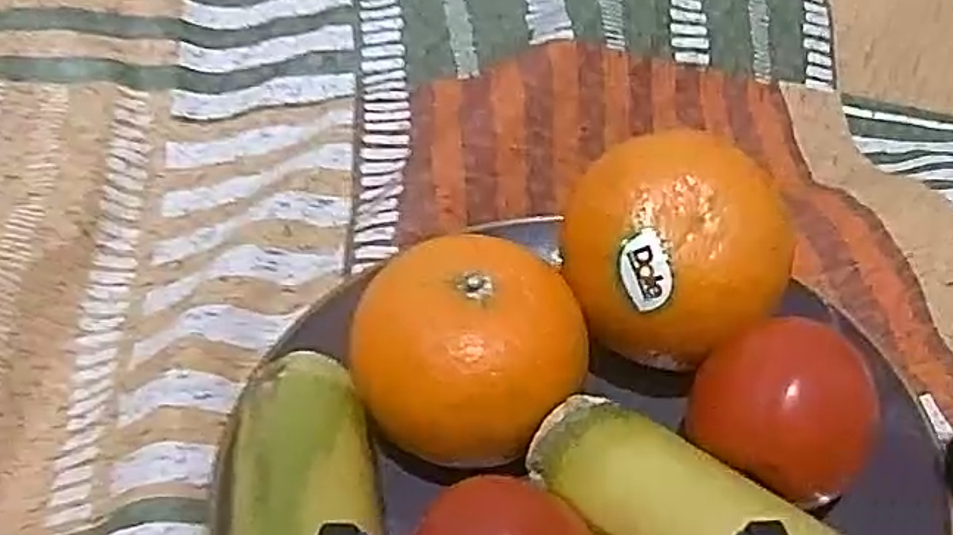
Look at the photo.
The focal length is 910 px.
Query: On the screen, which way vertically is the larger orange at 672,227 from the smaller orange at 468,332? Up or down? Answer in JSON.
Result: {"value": "up"}
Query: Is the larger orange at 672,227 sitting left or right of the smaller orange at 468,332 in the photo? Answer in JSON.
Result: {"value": "right"}
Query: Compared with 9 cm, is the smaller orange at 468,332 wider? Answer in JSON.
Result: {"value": false}
